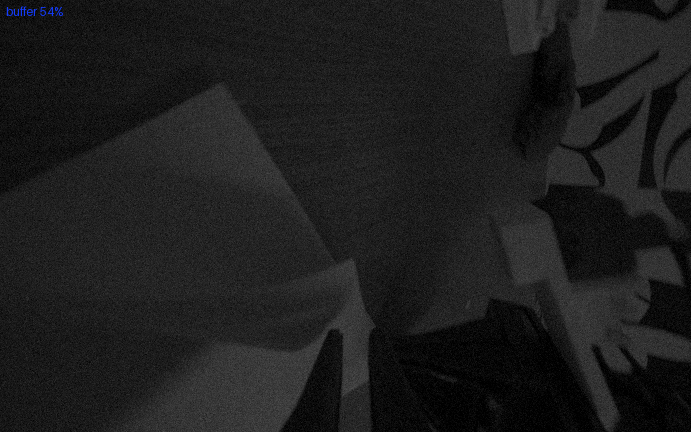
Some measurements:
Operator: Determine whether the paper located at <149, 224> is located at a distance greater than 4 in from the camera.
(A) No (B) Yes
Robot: A
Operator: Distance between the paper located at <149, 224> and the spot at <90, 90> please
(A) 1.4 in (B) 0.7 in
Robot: A
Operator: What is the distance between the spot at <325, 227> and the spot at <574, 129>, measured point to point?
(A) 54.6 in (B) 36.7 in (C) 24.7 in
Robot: C
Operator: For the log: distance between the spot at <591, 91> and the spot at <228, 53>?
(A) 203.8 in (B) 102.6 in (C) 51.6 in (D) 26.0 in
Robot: D
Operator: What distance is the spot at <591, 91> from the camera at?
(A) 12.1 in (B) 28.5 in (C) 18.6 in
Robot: C
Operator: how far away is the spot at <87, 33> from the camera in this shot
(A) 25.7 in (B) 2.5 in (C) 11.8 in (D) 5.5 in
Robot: B
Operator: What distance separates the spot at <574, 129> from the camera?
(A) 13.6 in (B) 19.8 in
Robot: B
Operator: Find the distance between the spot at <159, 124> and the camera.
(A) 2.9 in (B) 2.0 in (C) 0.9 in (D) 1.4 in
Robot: A
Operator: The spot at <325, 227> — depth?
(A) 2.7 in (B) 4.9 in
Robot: B
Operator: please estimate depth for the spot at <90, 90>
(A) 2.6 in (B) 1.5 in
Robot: A
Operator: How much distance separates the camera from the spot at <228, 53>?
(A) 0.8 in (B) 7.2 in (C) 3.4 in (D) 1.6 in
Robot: C
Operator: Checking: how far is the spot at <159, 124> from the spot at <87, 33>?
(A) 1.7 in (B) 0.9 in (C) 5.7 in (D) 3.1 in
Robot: B
